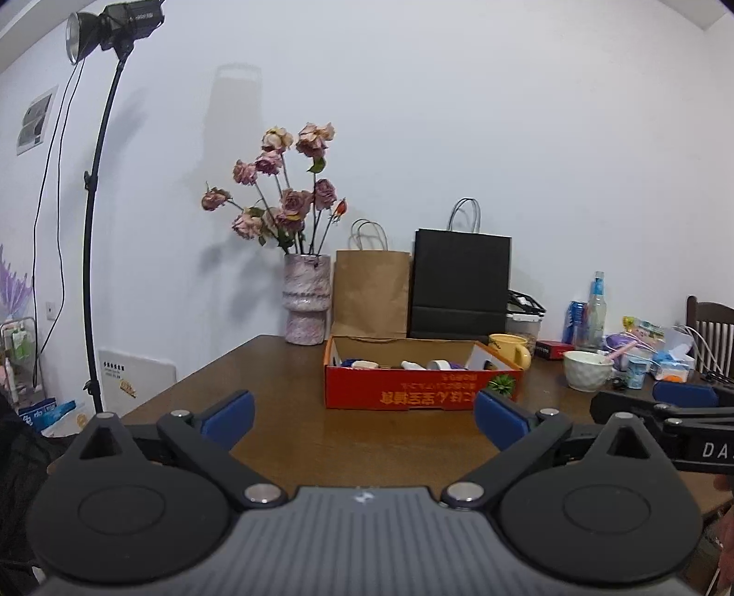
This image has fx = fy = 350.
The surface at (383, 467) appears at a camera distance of 35.8 cm.
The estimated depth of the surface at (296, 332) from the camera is 89.5 cm.
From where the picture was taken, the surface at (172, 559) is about 3.6 cm away.
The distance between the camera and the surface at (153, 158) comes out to 99.2 cm.
